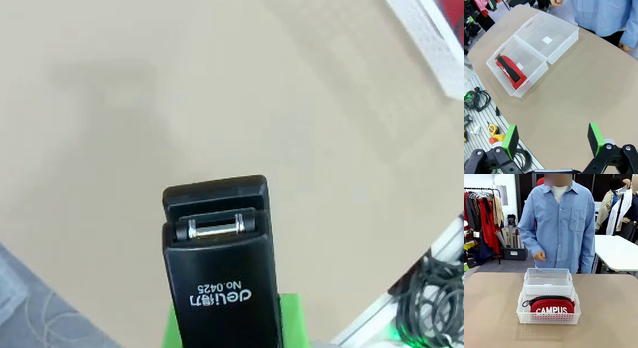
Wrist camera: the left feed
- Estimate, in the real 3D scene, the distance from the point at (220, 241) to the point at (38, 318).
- 55.1 inches.
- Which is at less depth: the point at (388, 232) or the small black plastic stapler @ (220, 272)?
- The small black plastic stapler @ (220, 272).
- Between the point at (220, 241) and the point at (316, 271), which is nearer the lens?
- The point at (220, 241).
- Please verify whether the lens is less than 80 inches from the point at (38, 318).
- Yes.
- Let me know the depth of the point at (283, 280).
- 15.8 inches.
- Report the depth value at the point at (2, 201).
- 13.1 inches.
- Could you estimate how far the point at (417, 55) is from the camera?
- 15.1 inches.
